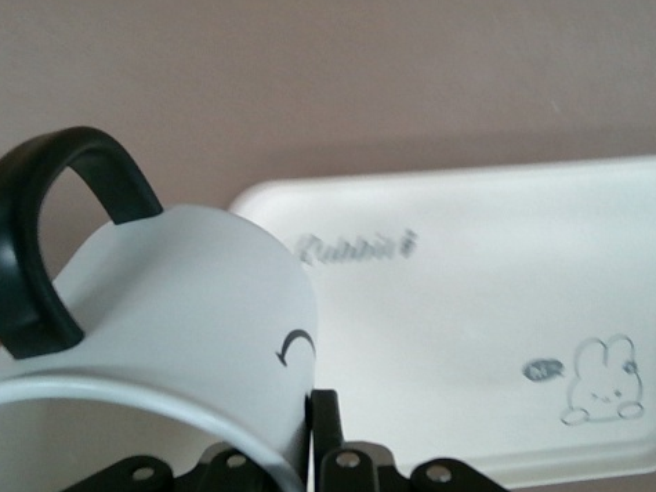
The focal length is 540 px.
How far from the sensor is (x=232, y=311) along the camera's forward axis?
0.144 m

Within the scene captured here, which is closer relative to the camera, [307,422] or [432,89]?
[307,422]

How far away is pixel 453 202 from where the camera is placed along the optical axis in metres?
0.334

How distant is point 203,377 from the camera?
122 mm

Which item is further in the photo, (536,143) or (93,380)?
(536,143)

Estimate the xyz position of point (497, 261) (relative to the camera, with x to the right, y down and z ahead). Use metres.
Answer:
(0.110, 0.010, 0.344)

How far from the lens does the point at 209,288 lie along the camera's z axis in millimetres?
146

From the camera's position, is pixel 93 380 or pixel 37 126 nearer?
pixel 93 380

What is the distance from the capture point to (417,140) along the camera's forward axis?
0.327 m

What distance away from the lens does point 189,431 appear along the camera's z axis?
7.10 inches

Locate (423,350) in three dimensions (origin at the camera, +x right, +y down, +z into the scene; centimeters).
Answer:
(6.3, 6.9, 35.3)

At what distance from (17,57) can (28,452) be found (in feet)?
0.791

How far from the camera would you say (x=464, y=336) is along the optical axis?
35.3cm

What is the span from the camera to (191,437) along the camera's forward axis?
180 mm

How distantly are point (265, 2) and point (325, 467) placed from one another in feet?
0.884

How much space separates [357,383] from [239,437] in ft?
0.803

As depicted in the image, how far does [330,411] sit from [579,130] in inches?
10.61

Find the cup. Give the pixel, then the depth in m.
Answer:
[169,355], 0.123 m
